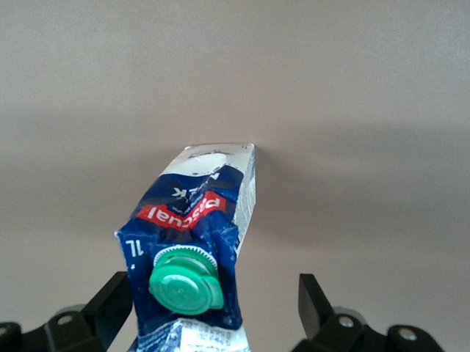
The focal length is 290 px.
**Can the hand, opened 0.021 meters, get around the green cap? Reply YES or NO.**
NO

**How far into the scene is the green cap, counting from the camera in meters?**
0.126 meters

